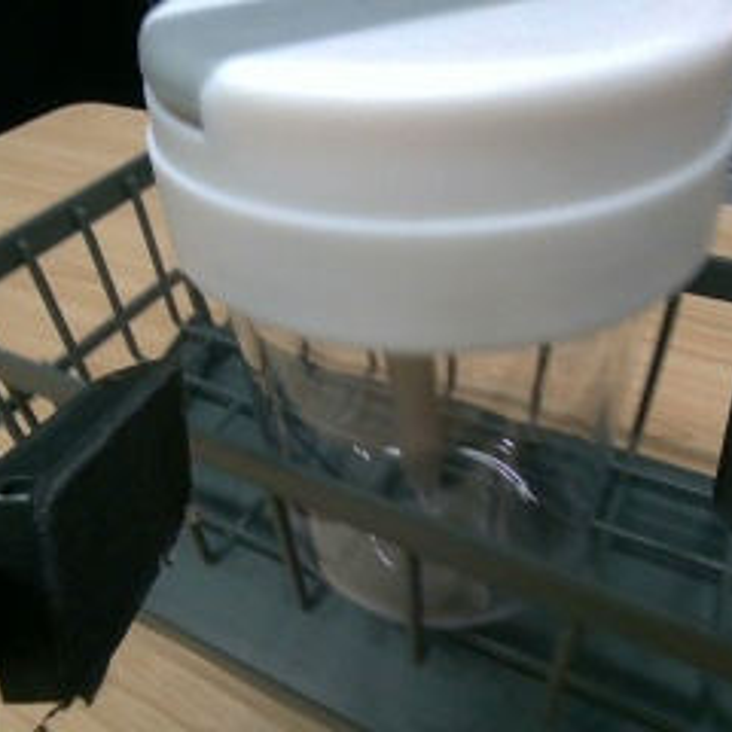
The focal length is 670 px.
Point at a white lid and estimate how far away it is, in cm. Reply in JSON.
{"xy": [437, 163], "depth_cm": 6.5}
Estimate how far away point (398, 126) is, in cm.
6.3
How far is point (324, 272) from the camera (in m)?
0.073
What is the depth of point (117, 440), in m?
0.073
